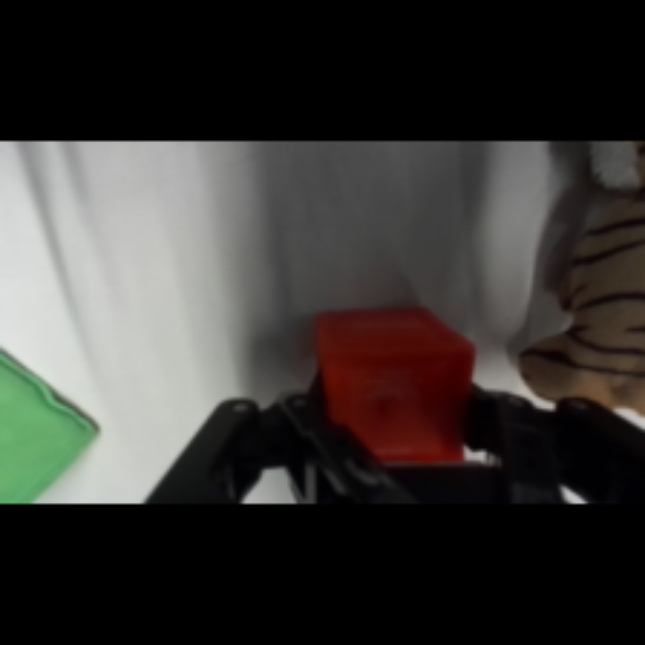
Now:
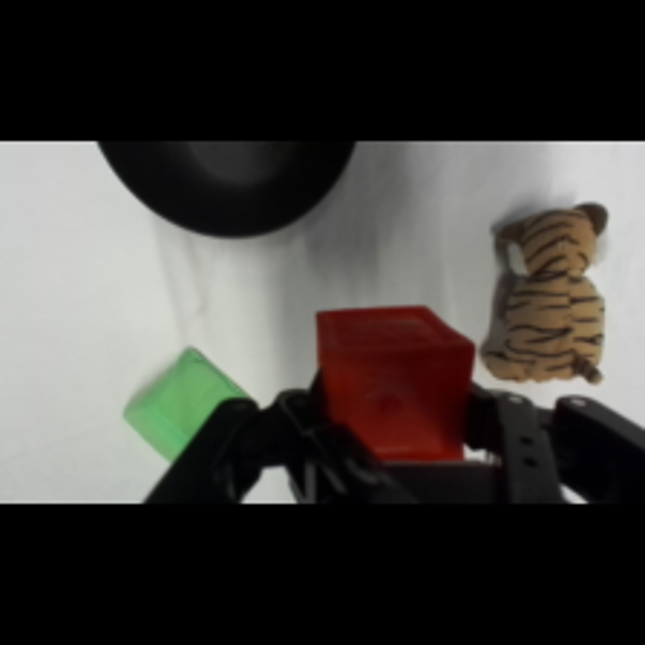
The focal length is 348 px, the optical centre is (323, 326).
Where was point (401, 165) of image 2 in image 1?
out of view
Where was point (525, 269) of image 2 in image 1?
[643, 159]
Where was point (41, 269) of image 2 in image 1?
out of view
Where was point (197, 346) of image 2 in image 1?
out of view
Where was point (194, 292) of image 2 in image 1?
out of view
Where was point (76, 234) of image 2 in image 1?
out of view
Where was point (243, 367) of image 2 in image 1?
[67, 364]
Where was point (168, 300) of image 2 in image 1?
out of view
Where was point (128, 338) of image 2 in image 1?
out of view
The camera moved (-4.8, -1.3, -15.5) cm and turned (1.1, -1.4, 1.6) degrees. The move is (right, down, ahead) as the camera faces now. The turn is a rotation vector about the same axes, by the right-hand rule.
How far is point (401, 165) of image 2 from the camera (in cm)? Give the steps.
Same point in image 1: out of view, so can't triangulate
Estimated depth ≈ 28.4 cm
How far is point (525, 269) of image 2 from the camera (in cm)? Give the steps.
Same point in image 1: (643, 159)
Lens distortion: small
With the camera's turn undone = (643, 159) rotated by (-1.1, 1.4, -1.6) degrees = (651, 154)
Shift in x = 651 - 525 = 126 px
Pixels from centre = 651 - 323 = 328 px
Depth = (focal length × move right - pixels from centre × move ahead) / shift = (348 × (-4.8) - 328 × (-15.5)) / 126 = (-1670.4 - (-5084)) / 126 = 3413.6 / 126 = 27.1 cm
